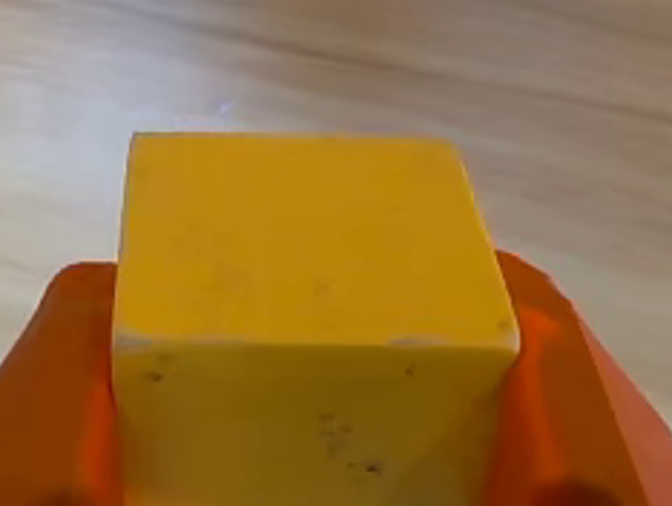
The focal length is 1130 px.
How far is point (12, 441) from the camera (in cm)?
10.7
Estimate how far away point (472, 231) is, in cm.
12.6
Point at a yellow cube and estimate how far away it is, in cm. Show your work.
Location: (308, 297)
Opposite edges: (113, 353), (518, 353)
Span in the image = 518 - 113 = 405 px
Real span ≈ 4.0 cm
Depth = focal length · real span / span in the image = 1130 · 4.0 / 405 = 11.2 cm
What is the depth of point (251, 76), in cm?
26.3
